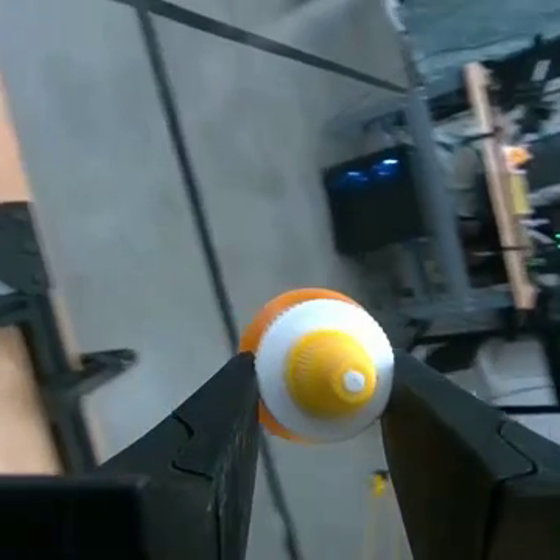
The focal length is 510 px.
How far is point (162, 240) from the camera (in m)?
1.693
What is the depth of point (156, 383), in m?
1.567
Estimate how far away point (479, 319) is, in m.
2.882
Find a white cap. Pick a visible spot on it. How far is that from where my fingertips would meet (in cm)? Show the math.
Where the fingertips would meet: at (303, 373), depth ≈ 11.0 cm
White cap: at (283, 408), depth ≈ 9.5 cm
Ahead = object depth − fingertip depth = 9.5 − 11.0 = -1.5 cm
Right of the fingertips ≈ -0.5 cm
Down from the fingertips ≈ 0.4 cm
Straight-line distance = √(ahead² + right² + down²) = √((-1.5)² + (-0.5)² + 0.4²) = 1.6 cm
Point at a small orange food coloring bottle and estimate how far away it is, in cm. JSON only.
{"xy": [318, 366], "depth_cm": 9.2}
